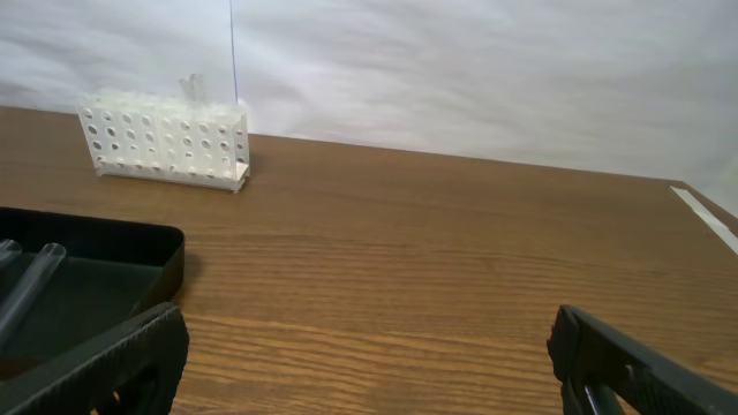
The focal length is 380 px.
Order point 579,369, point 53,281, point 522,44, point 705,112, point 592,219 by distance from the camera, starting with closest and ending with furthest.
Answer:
point 579,369 → point 53,281 → point 592,219 → point 522,44 → point 705,112

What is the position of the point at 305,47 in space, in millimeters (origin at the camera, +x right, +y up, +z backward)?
(-92, 241, -555)

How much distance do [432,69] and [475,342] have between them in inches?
16.21

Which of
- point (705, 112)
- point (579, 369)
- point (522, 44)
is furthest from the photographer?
point (705, 112)

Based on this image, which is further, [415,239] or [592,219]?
[592,219]

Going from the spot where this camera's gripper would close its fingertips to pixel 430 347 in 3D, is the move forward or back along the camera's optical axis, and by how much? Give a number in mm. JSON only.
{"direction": "forward", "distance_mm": 206}

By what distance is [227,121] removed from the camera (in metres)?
0.427

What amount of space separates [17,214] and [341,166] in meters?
0.363

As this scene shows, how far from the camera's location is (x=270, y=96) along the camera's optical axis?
59.6cm

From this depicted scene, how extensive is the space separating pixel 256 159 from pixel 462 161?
330mm

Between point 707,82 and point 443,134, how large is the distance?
398mm

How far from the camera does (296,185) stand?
0.502 meters

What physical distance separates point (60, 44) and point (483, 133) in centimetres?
66.2

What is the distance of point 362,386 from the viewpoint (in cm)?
26.9

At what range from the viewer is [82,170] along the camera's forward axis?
47.5cm

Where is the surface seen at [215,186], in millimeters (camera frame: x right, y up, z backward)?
(-189, 31, -469)

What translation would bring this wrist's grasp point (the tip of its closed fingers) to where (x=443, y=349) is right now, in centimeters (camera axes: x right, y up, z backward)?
(6.1, -8.2, -20.5)

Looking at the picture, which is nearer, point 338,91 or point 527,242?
point 527,242

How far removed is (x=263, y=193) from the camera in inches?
18.75

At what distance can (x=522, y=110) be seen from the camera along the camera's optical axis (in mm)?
598

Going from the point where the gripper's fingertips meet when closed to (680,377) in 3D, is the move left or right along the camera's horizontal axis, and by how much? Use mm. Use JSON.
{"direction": "right", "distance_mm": 55}

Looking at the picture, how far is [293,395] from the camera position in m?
0.258

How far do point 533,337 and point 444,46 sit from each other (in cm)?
41.6

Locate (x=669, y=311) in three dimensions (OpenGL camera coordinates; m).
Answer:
(0.300, -0.100, -0.372)

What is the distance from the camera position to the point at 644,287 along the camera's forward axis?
40.1 cm

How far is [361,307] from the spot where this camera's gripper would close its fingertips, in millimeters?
240

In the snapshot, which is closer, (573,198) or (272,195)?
(272,195)
